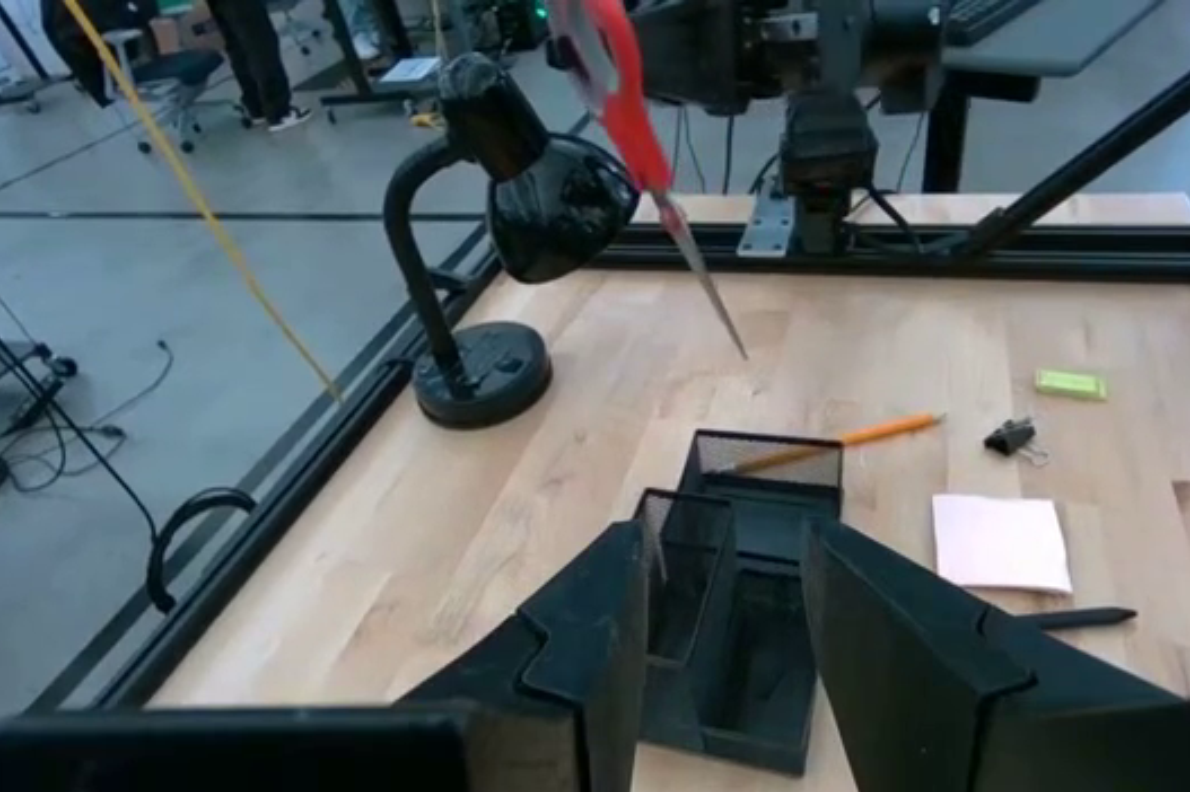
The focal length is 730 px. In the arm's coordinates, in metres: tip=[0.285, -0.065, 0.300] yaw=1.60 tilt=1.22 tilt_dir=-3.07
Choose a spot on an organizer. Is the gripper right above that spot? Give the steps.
Organizer: pixel (746, 599)
Spot straight below the gripper: below the picture
Gap right in the picture ≈ 0.020 m
Gap up in the picture ≈ 0.200 m
Picture right, in the arm's axes = (cos(yaw), sin(yaw)) = (cos(1.60), sin(1.60)) = (-0.029, 1.000)
Picture up, in the arm's axes = (-sin(yaw), cos(yaw)) = (-1.000, -0.029)
Move = gap right × picture right + gap up × picture up = 0.020 × (-0.029, 1.000) + 0.200 × (-1.000, -0.029) = (-0.201, 0.014) m
Goal = tip + move = (0.285, -0.065) + (-0.201, 0.014) = (0.084, -0.051) m
Distance to move = √((-0.201)² + 0.014²) = 0.201 m
Lined up (within 0.02 m)? 0.201 ≥ 0.02, so no
